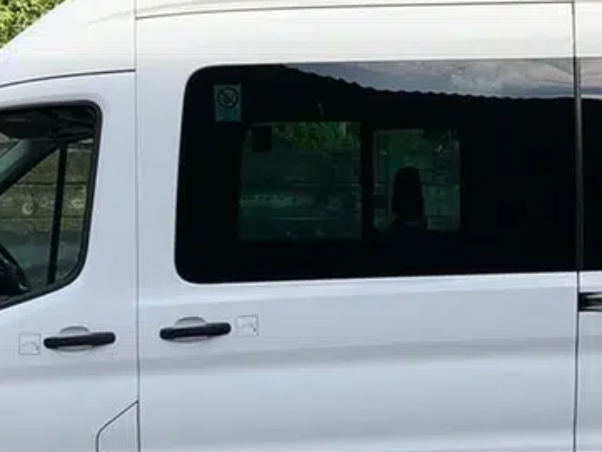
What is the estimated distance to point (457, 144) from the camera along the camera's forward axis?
502cm

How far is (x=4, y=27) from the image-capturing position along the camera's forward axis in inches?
1191

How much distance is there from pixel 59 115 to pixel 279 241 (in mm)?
884

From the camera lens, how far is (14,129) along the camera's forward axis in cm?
520

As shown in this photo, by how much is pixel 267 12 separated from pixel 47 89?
2.63ft

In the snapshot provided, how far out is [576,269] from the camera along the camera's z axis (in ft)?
16.2

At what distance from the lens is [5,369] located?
5053 millimetres

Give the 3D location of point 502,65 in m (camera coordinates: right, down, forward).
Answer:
(0.70, -0.55, 5.04)

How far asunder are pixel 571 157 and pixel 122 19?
162 centimetres

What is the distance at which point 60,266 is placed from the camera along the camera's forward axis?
5071 mm

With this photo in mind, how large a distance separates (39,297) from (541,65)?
189cm

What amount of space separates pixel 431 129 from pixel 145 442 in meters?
1.44

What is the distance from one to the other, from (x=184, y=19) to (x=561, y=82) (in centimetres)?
132

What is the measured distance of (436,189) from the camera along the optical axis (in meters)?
4.99

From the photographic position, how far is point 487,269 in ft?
16.3

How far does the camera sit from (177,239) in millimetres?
5039

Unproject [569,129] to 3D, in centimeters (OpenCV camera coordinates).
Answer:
(93, -33, 501)

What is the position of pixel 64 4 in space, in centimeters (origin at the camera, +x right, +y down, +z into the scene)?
(-85, -80, 542)
